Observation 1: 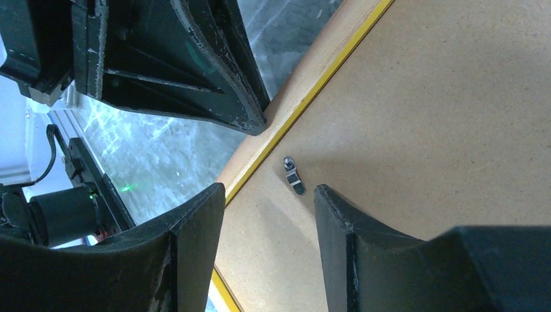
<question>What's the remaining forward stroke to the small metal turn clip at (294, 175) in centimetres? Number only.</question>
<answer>1.3</answer>
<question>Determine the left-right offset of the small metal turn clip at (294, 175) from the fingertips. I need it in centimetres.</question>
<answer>right: 1.3</answer>
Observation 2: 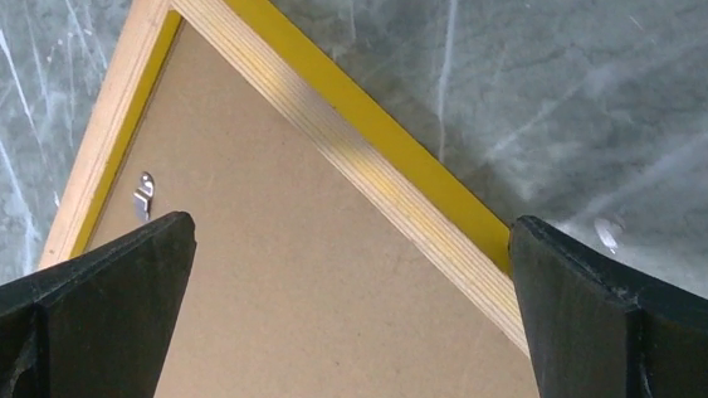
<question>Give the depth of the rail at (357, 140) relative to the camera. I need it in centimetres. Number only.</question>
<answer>15.8</answer>
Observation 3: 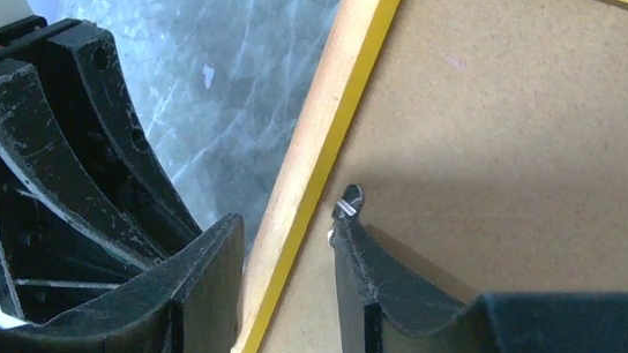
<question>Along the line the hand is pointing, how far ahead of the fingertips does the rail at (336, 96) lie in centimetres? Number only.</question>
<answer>2.8</answer>
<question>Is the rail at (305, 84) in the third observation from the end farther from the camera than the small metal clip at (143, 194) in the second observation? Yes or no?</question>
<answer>No</answer>
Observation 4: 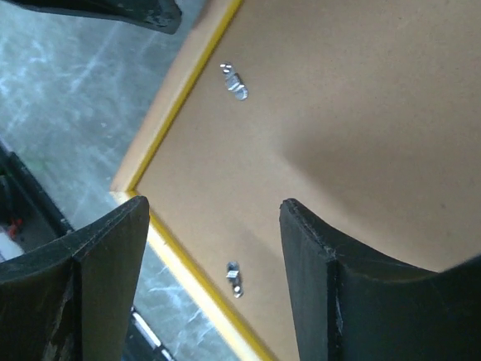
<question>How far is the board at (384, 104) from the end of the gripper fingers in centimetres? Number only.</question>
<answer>8.8</answer>
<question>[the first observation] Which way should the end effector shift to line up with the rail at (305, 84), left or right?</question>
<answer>right</answer>
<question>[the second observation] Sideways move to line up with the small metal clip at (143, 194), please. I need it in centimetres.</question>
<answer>left: 9.2</answer>
